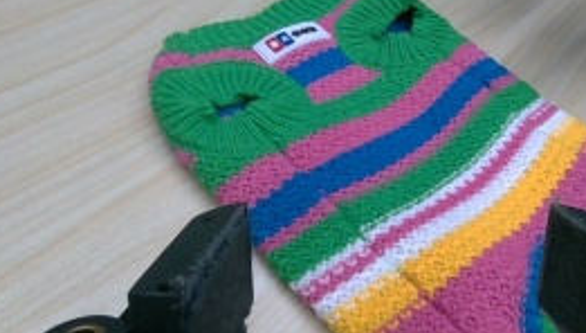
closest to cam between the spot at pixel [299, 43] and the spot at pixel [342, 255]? spot at pixel [342, 255]
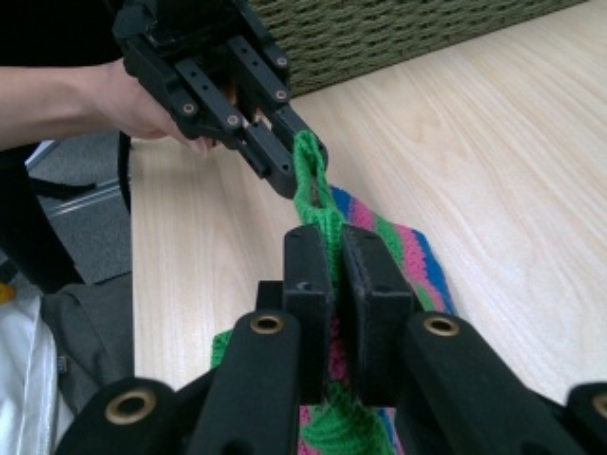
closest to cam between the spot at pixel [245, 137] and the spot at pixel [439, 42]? spot at pixel [245, 137]
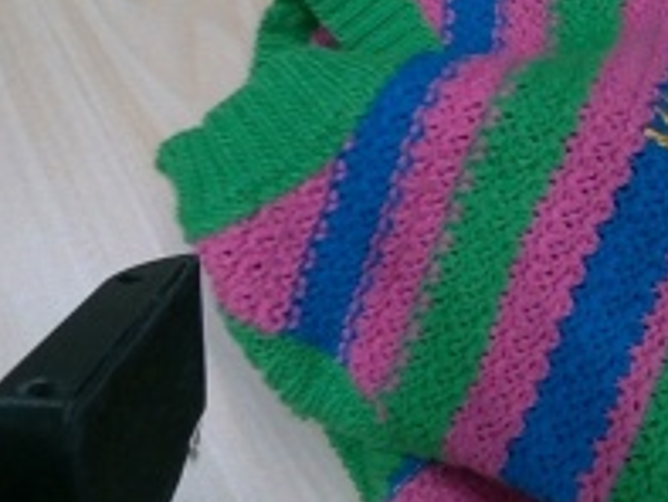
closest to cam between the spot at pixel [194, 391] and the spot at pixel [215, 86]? spot at pixel [194, 391]
